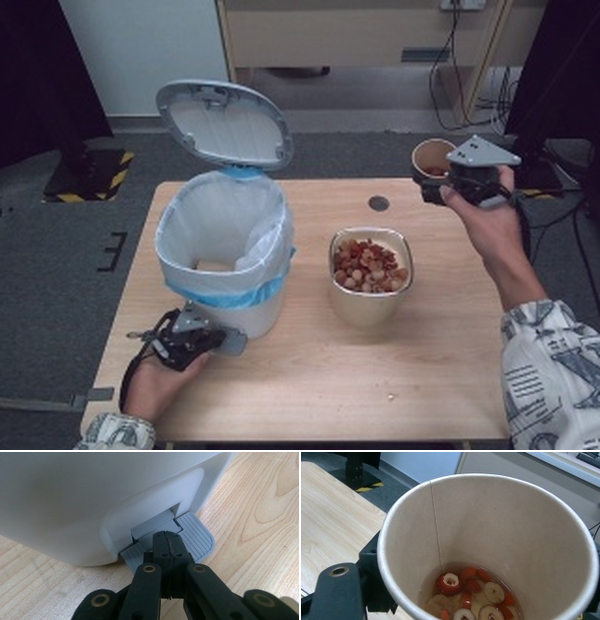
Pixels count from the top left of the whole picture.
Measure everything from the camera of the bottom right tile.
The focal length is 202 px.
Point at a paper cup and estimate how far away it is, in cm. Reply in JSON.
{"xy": [489, 548], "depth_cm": 12.7}
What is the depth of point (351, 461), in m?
1.545
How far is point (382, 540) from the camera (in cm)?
6.9
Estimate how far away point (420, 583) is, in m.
0.104
